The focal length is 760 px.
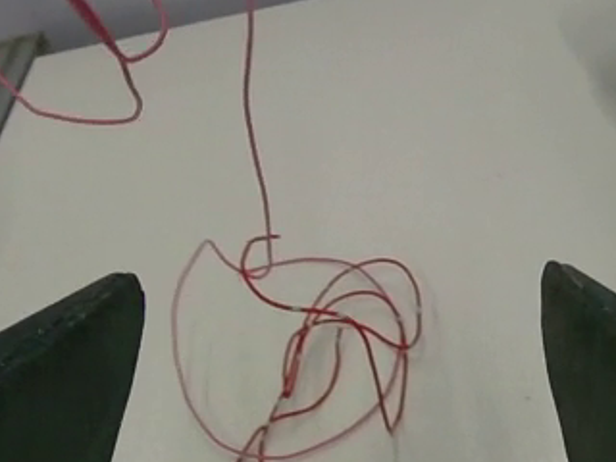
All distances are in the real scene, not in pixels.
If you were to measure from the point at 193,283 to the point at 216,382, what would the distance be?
0.185 ft

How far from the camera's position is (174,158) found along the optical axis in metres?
0.422

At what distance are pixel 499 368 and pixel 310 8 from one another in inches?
11.79

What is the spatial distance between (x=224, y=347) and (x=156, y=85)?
214mm

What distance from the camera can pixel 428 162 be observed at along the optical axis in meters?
0.369

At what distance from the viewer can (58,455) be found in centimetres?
11.3

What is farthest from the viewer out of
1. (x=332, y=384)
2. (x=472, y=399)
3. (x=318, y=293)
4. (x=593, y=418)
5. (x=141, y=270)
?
(x=141, y=270)

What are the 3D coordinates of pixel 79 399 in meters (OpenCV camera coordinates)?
(-0.034, 0.025, 0.120)

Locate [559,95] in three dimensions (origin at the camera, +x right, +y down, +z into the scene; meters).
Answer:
(0.129, -0.070, 0.379)

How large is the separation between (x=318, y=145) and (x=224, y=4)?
19.4 centimetres

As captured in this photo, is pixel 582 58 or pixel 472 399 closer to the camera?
pixel 472 399

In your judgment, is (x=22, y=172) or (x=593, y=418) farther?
(x=22, y=172)

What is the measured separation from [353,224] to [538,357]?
0.109m

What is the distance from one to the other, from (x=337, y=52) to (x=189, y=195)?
0.131 meters

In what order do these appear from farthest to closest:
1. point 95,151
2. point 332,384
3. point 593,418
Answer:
point 95,151 → point 332,384 → point 593,418

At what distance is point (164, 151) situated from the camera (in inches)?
16.84

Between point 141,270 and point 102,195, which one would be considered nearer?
point 141,270

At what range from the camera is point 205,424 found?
0.993 ft

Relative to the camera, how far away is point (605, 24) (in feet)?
1.344

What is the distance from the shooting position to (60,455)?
11.3 cm

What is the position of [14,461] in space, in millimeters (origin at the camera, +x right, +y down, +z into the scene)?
(-36, 29, 99)

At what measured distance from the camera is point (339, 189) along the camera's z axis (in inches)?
14.65

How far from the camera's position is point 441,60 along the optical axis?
42.4cm
